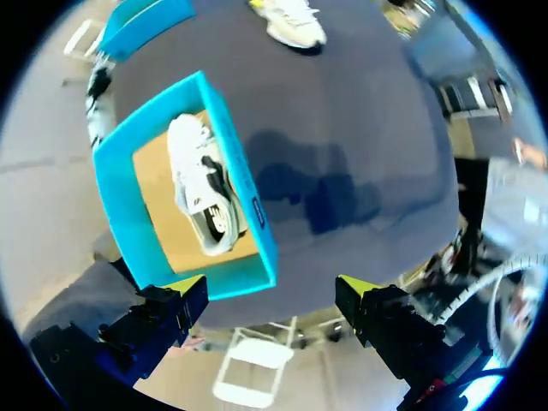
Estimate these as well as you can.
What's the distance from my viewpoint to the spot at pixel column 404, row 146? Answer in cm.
Around 35.6 cm.
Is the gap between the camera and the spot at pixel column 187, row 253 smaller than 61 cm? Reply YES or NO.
YES.
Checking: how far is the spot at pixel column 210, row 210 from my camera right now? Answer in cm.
Somewhere near 35.0 cm.
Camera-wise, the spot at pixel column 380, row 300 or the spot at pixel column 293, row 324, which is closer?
The spot at pixel column 380, row 300 is in front.
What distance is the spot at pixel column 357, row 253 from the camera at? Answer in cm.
Roughly 41.7 cm from the viewpoint.
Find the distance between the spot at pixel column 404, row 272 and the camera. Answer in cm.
43.5 cm, roughly.
